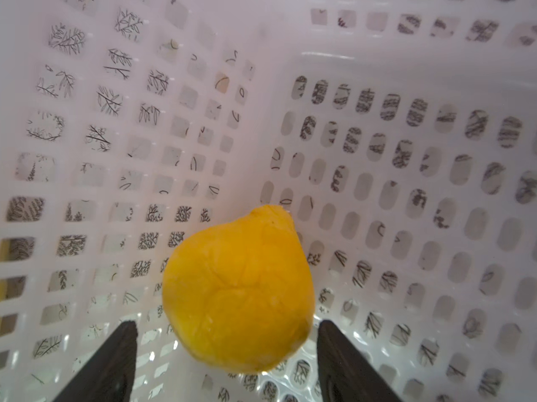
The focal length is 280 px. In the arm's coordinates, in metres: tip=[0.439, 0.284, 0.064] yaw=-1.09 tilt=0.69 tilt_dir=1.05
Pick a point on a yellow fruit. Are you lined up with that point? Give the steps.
Yellow fruit: at (238, 281)
Going straight down, the gripper lands at: (223, 339)
Offset right in the picture ≈ 0.010 m
Offset up in the picture ≈ 0.022 m
Picture right, in the arm's axes = (cos(yaw), sin(yaw)) = (cos(-1.09), sin(-1.09)) = (0.462, -0.887)
Picture up, in the arm's axes = (-sin(yaw), cos(yaw)) = (0.887, 0.462)
Move = offset right × picture right + offset up × picture up = 0.010 × (0.462, -0.887) + 0.022 × (0.887, 0.462) = (0.024, 0.001) m
New position = tip + move = (0.439, 0.284) + (0.024, 0.001) = (0.463, 0.285) m
Distance to move = √(0.024² + 0.001²) = 0.024 m
Lined up (within 0.02 m)? 0.024 ≥ 0.02, so no
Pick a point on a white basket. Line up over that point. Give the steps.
White basket: at (446, 135)
Going straight down, the gripper lands at: (223, 339)
Offset right in the picture ≈ 0.075 m
Offset up in the picture ≈ 0.066 m
Picture right, in the arm's axes = (cos(yaw), sin(yaw)) = (cos(-1.09), sin(-1.09)) = (0.462, -0.887)
Picture up, in the arm's axes = (-sin(yaw), cos(yaw)) = (0.887, 0.462)
Move = offset right × picture right + offset up × picture up = 0.075 × (0.462, -0.887) + 0.066 × (0.887, 0.462) = (0.093, -0.036) m
New position = tip + move = (0.439, 0.284) + (0.093, -0.036) = (0.532, 0.248) m
Distance to move = √(0.093² + (-0.036)²) = 0.100 m
Lined up before moving (within 0.02 m)? 0.100 ≥ 0.02, so no
